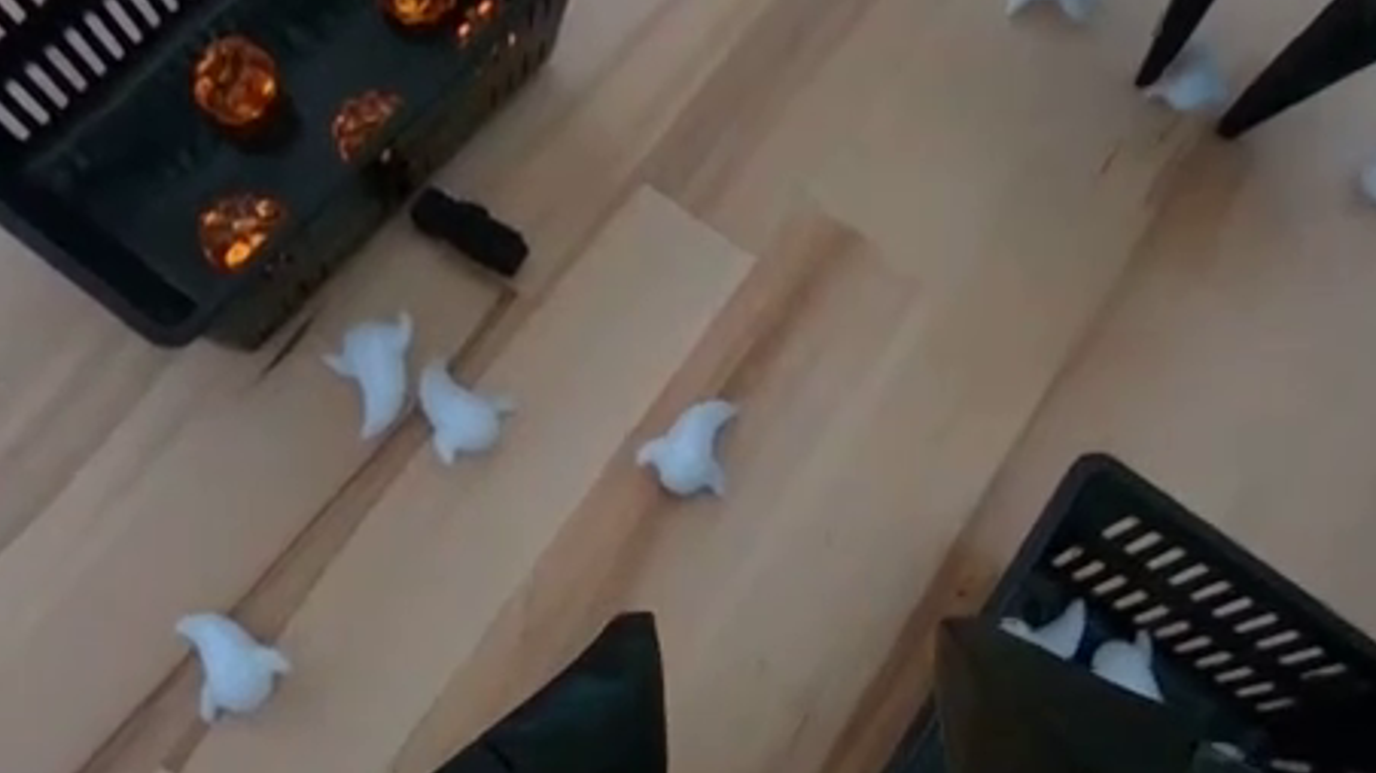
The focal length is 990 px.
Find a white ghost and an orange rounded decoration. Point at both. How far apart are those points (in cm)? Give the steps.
White ghost: pixel (680, 454), depth ≈ 26.7 cm
Orange rounded decoration: pixel (232, 80), depth ≈ 27.2 cm
Offset across the image ≈ 16.3 cm
Depth offset = 27.2 - 26.7 = 0.5 cm
Straight-line distance = √(offset across the image² + depth offset²) = √(16.3² + 0.5²) = 16.3 cm
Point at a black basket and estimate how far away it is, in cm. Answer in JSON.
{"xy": [10, 56], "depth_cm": 25.1}
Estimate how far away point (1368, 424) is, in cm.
30.2
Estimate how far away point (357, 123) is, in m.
0.278
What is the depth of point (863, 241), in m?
0.297
